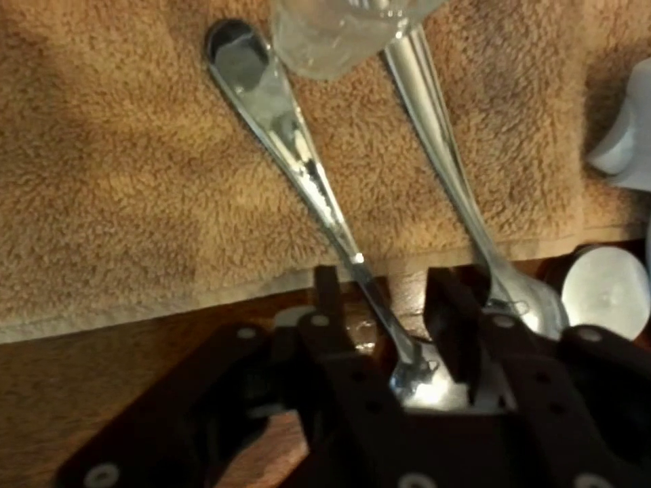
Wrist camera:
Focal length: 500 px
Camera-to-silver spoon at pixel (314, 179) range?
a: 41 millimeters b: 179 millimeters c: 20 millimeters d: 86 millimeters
b
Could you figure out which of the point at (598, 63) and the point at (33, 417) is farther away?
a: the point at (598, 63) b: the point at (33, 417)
a
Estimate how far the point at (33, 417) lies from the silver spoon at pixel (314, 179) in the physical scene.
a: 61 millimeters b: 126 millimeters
b
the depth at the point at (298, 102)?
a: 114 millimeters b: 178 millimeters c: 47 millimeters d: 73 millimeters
b
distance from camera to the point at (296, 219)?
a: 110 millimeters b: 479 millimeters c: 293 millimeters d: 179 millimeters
d
